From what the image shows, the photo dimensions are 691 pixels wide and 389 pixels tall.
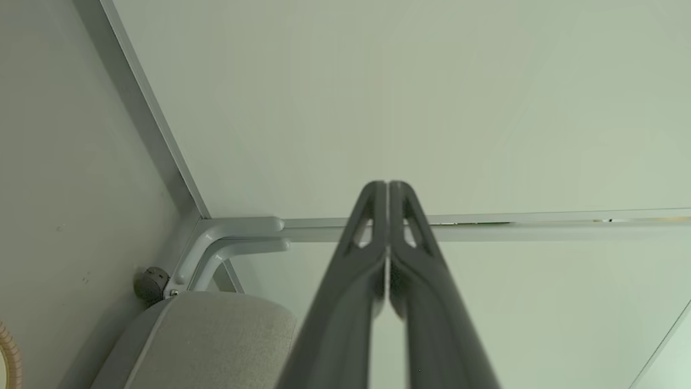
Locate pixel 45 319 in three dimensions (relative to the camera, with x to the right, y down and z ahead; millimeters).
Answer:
(-407, 169, 586)

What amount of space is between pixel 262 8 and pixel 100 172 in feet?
1.213

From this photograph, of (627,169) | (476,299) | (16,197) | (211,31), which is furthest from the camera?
(476,299)

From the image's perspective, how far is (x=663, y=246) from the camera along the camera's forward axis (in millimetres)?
817

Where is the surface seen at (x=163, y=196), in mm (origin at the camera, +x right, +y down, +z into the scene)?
(-363, 3, 854)

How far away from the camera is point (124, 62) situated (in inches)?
27.44

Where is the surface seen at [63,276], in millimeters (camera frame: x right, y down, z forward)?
(-401, 117, 614)

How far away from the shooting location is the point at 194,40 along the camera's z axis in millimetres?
631

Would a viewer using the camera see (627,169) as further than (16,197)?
Yes

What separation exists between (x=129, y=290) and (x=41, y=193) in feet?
0.820

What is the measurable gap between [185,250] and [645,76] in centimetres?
86.0

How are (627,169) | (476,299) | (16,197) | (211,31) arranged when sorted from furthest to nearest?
(476,299) → (627,169) → (211,31) → (16,197)

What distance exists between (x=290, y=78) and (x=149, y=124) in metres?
0.305

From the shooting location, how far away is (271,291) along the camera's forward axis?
3.442 ft

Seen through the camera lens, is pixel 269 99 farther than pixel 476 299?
No

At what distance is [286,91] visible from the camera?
0.676 metres

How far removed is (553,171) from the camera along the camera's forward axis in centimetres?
73.3

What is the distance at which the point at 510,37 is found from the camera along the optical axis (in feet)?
1.893

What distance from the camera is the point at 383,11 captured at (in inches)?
22.58

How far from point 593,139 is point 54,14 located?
0.855 m

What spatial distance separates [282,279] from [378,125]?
0.491 metres

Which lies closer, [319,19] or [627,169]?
[319,19]

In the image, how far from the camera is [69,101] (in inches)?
24.44
